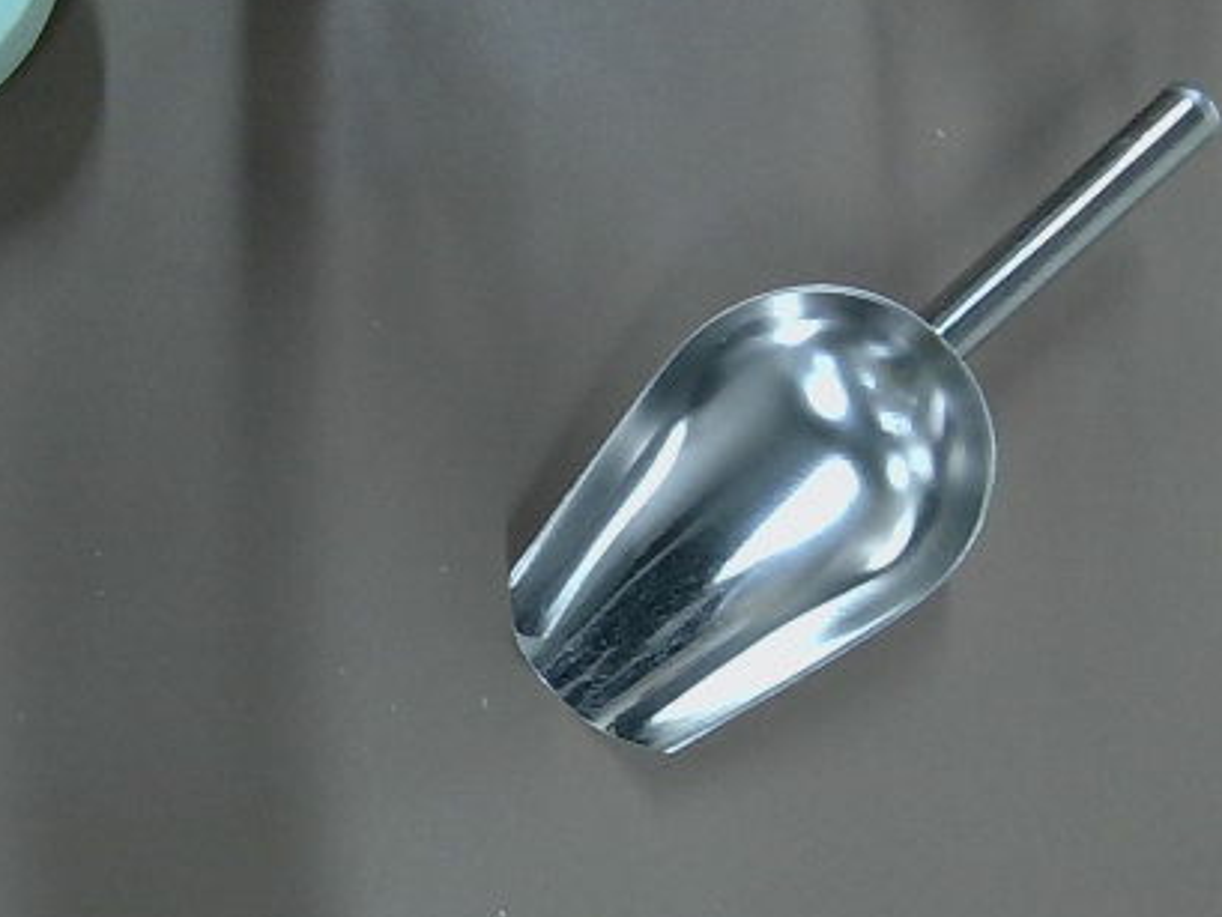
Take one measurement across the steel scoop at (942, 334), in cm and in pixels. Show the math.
Actual size: about 24.0 cm
Edges: (572, 705), (1188, 88)
Apparent size = sqrt((1188 - 572)^2 + (705 - 88)^2) = 872 px
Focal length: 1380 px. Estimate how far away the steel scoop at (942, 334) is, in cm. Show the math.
Distance = focal length * actual size / apparent size = 1380 * 24.0 / 872 = 38.0 cm
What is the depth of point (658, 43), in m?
0.430
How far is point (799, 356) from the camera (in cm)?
39.0
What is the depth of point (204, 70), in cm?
43.0
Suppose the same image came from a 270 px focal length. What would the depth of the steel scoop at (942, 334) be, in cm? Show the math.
Distance = focal length * actual size / apparent size = 270 * 24.0 / 872 = 7.4 cm
